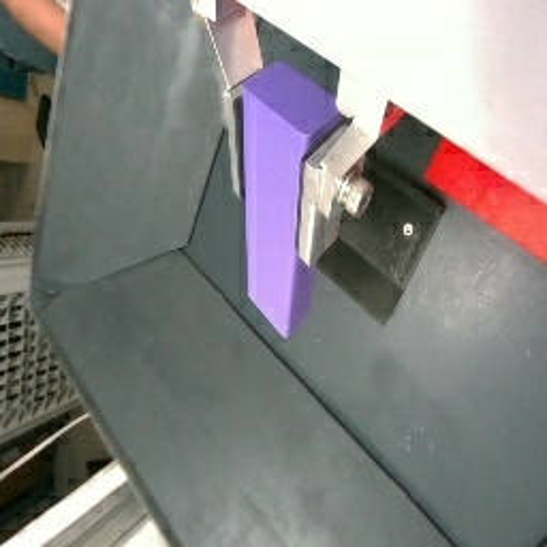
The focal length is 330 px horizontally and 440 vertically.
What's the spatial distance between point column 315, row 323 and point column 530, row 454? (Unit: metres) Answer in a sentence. My estimate is 0.238 m.
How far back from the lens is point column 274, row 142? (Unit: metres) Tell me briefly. Around 0.122 m.
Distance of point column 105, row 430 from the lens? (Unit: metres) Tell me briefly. 0.442 m, roughly.
